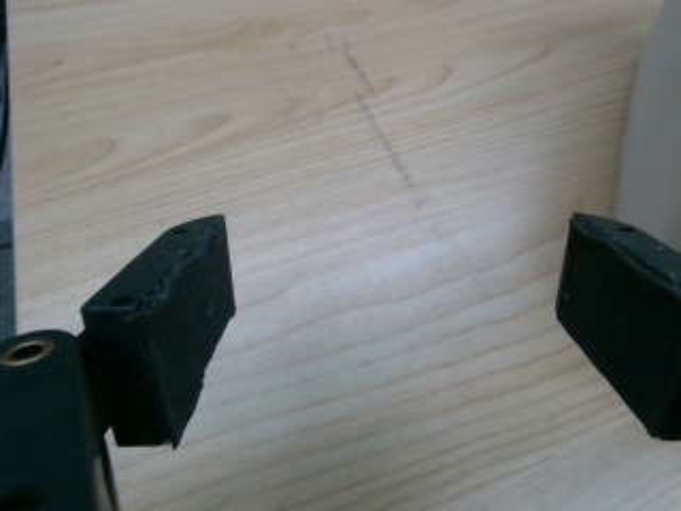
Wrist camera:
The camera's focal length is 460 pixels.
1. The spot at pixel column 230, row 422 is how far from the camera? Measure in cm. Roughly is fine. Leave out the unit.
15
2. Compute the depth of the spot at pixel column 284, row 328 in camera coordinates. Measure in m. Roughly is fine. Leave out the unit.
0.16
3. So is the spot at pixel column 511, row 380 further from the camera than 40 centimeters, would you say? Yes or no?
no
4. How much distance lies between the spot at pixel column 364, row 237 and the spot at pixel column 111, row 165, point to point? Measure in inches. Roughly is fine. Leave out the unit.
4
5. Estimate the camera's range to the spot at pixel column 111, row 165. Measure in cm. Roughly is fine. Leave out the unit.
20
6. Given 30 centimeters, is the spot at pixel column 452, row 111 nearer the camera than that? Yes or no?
yes
